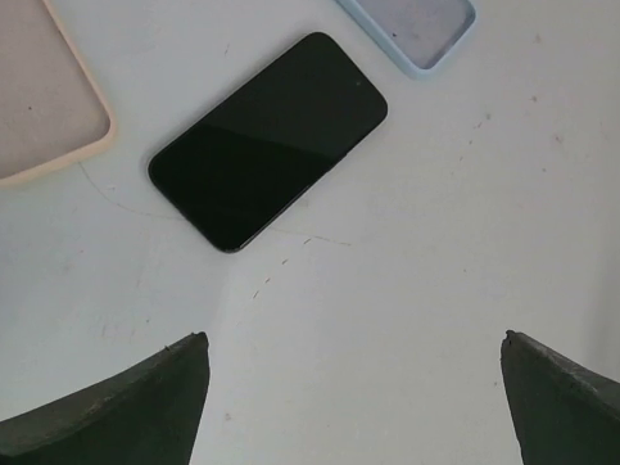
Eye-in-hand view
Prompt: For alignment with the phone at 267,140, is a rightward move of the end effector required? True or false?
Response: false

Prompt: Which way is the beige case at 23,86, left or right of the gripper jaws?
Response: left

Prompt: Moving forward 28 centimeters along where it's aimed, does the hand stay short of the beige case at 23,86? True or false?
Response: false

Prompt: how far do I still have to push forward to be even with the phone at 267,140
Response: 17.3 centimeters

